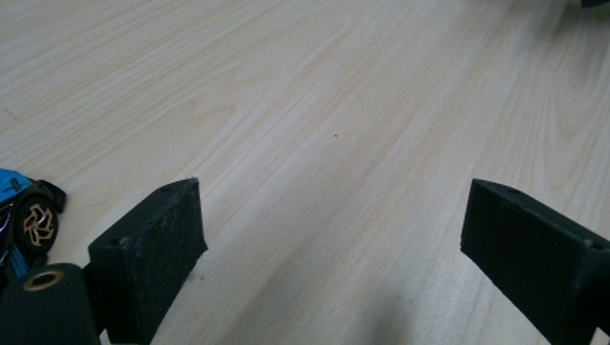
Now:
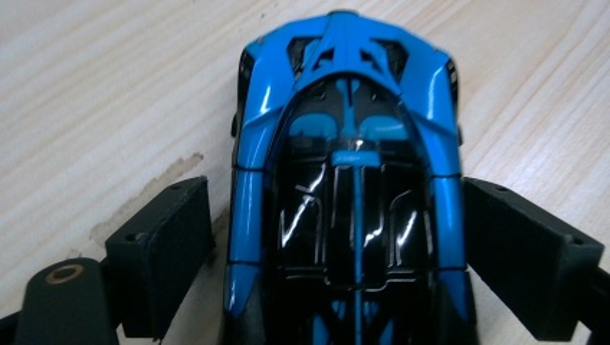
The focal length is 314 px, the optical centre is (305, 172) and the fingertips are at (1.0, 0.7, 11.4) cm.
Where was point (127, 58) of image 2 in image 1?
out of view
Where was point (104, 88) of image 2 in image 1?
out of view
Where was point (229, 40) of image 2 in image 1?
out of view
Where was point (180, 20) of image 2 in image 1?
out of view
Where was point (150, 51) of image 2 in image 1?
out of view
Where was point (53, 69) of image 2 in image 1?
out of view
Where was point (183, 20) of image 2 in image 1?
out of view
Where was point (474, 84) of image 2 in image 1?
[111, 202]
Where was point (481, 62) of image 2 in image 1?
[123, 183]
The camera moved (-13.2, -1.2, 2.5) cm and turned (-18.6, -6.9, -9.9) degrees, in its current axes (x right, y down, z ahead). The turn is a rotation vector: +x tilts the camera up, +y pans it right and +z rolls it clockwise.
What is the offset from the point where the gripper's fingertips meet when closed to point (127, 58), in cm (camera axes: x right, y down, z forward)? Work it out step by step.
Same point in image 1: out of view, so can't triangulate
Estimated depth ≈ 12.5 cm
Right of the camera = (x − centre x) × depth / focal length = (127 − 305) × 12.5 / 314 = -7.1 cm
Down from the camera = (y − centre y) × depth / focal length = (58 − 172) × 12.5 / 314 = -4.5 cm
Offset = (right, down, depth) − fingertips = (-7.1, -4.5, 12.5) − (1.0, 0.7, 11.4) = (-8.1, -5.2, 1.1) cm
Would closing now pinch that exact spot? no
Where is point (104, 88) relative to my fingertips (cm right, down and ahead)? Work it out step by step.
Same point in image 1: out of view, so can't triangulate
Estimated depth ≈ 12.1 cm
Right of the camera = (x − centre x) × depth / focal length = (104 − 305) × 12.1 / 314 = -7.7 cm
Down from the camera = (y − centre y) × depth / focal length = (88 − 172) × 12.1 / 314 = -3.2 cm
Offset = (right, down, depth) − fingertips = (-7.7, -3.2, 12.1) − (1.0, 0.7, 11.4) = (-8.7, -3.9, 0.7) cm
Would closing now pinch that exact spot? no
